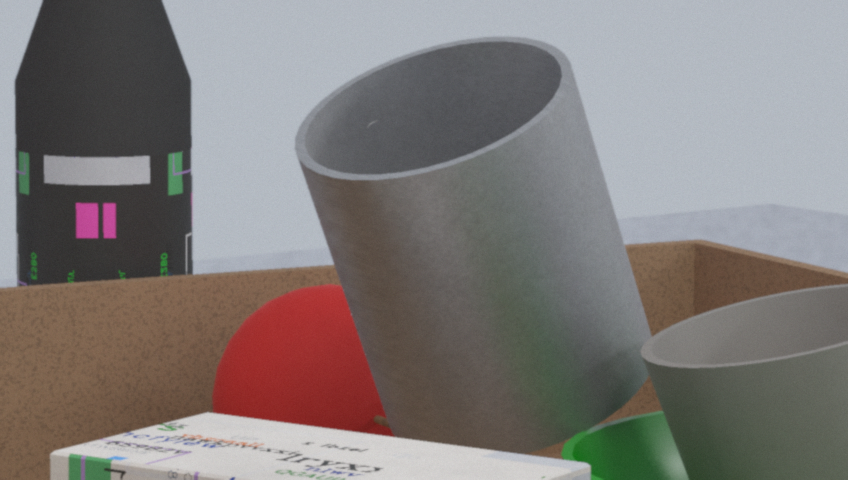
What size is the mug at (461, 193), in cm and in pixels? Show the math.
Physical size ≈ 12.4 cm
Endpoints: (414, 52), (546, 447)
Size in pixels = √((546 − 414)² + (447 − 52)²) = 416 px
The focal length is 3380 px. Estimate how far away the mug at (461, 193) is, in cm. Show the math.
Depth = focal length × physical size ÷ size in pixels = 3380 × 12.4 ÷ 416 = 100.8 cm
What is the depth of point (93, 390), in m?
1.116
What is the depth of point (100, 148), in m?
1.124
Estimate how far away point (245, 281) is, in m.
1.137
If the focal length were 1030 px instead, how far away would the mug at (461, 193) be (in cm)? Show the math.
Depth = focal length × physical size ÷ size in pixels = 1030 × 12.4 ÷ 416 = 30.7 cm
